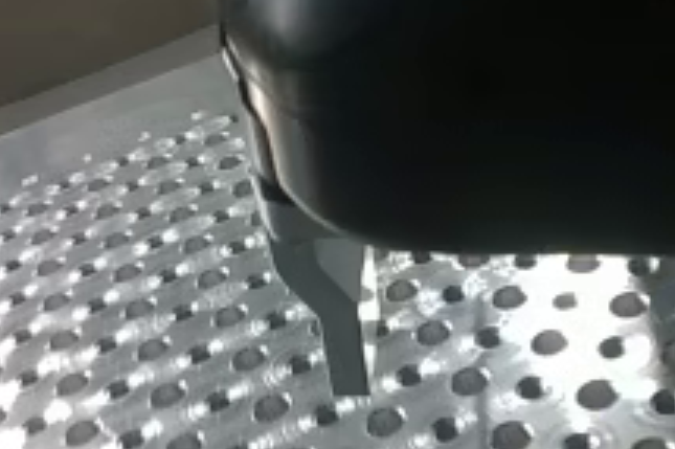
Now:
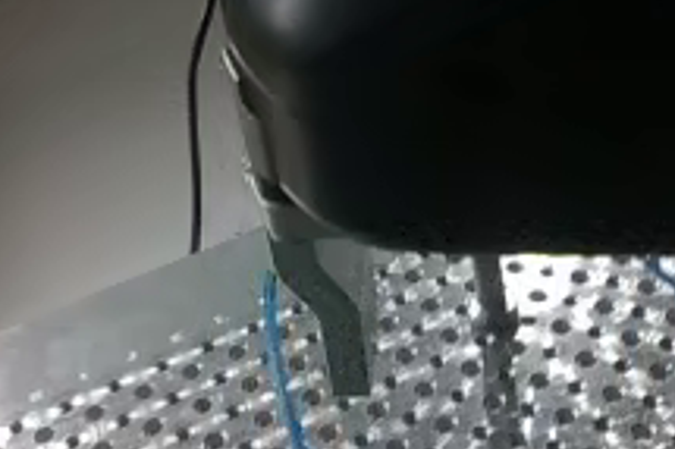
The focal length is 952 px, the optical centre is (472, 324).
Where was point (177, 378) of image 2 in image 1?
[200, 145]
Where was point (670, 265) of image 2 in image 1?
out of view
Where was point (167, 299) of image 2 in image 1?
[190, 89]
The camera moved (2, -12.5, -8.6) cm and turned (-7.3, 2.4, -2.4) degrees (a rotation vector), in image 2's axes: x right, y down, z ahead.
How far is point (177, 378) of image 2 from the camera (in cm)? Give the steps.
Match in image 1: (200, 145)
Lens distortion: small
With the camera's turn undone = (200, 145) rotated by (7.3, -2.4, 2.4) degrees = (157, 0)
Shift in y = 0 − 378 = -378 px
Pixels from centre = 0 − 324 = -324 px
Depth = (focal length × move down − pixels from centre × move ahead) ÷ shift = (952 × (-12.5) − (-324) × (-8.6)) ÷ (-378) = (-11900 − 2786.4) ÷ (-378) = -14686.4 ÷ (-378) = 38.9 cm
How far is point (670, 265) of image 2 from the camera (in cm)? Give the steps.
Match in image 1: out of view, so can't triangulate
Depth by eye ≈ 39.1 cm
